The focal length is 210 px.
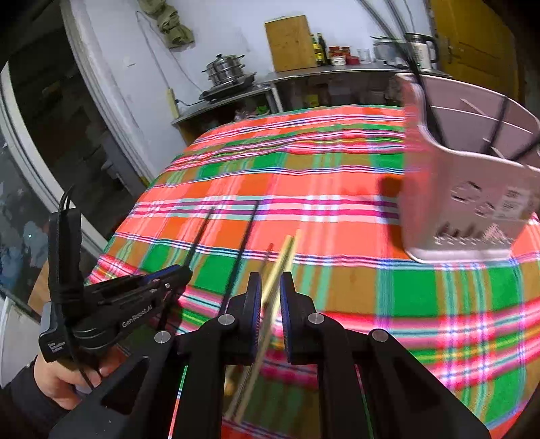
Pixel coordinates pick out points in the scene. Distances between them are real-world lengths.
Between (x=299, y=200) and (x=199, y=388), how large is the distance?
0.729ft

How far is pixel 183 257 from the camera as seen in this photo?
0.241 meters

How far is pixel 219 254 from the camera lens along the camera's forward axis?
0.746ft

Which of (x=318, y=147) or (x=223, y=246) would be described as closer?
(x=223, y=246)

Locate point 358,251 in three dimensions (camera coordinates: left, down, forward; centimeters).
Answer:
(-8.3, 2.3, 17.7)

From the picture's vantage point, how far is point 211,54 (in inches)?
45.86

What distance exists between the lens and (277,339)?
0.484 ft

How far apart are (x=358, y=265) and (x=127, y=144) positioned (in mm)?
1416

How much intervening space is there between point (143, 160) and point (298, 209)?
127.8cm

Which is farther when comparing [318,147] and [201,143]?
[201,143]

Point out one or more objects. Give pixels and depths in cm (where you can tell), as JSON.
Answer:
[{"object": "pink basket", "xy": [466, 202]}, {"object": "yellow chopsticks", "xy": [284, 250], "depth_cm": 20.3}]

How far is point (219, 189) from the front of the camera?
0.307 m

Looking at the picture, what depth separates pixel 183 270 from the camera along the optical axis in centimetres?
20.3

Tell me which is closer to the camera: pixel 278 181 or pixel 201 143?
pixel 278 181

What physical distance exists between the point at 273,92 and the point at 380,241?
3.758 ft

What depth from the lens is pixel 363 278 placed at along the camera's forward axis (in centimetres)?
15.9

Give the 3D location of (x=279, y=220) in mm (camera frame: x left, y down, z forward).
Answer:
(-13, -7, 232)

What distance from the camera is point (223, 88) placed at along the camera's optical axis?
41.24 inches
